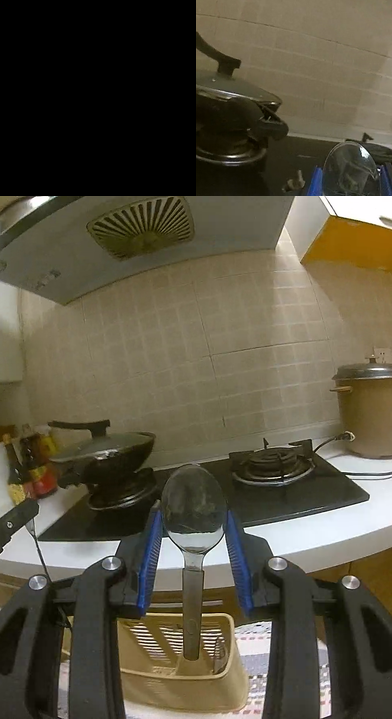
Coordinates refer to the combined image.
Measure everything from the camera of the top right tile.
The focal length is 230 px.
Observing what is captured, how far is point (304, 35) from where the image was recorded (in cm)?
79.6

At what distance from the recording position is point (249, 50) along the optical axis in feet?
2.557

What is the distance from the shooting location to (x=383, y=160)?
1.819 ft

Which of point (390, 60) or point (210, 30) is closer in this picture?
point (210, 30)

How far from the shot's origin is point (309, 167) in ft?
1.692

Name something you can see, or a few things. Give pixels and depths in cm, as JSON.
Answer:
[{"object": "lidded black wok", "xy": [218, 96], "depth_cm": 38.4}]

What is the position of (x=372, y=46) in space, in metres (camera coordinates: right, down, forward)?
(0.296, -0.207, 0.835)

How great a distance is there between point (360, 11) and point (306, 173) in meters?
0.638

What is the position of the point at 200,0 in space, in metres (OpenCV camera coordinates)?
(-0.353, -0.345, 0.725)

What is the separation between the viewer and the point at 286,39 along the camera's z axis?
2.594ft

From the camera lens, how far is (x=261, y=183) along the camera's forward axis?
0.407 metres

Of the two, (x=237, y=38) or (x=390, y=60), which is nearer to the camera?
(x=237, y=38)

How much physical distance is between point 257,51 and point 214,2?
0.247 meters

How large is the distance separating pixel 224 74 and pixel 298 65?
355 millimetres

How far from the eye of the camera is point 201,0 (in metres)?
0.726

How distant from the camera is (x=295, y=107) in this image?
2.726ft

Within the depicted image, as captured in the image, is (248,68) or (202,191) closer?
(202,191)

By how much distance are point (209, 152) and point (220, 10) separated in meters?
0.502
